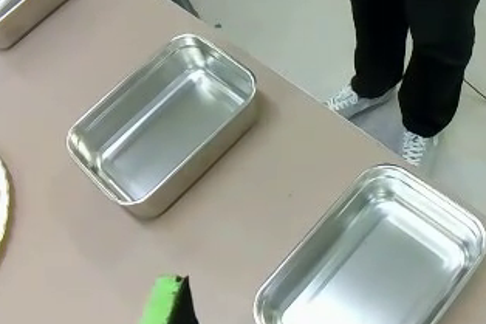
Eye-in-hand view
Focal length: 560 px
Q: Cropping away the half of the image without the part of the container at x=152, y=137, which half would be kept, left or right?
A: left
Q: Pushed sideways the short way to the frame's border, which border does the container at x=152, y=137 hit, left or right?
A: left
